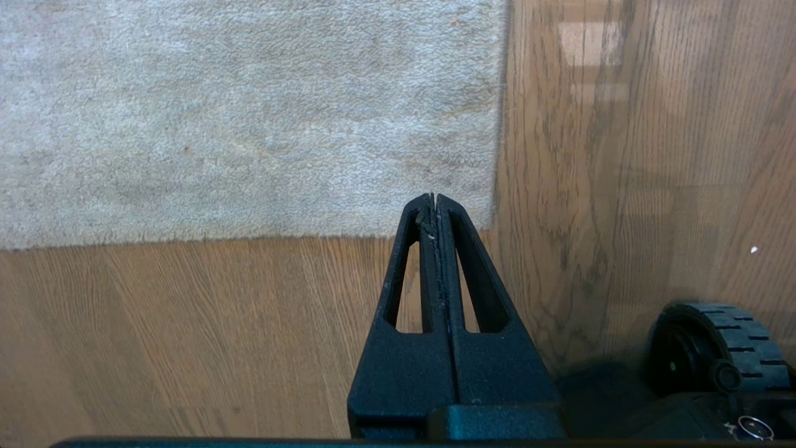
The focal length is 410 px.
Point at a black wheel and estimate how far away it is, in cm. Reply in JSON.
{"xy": [711, 344], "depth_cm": 43.8}
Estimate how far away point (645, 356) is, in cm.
54.5
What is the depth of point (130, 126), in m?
0.440
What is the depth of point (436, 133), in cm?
42.0
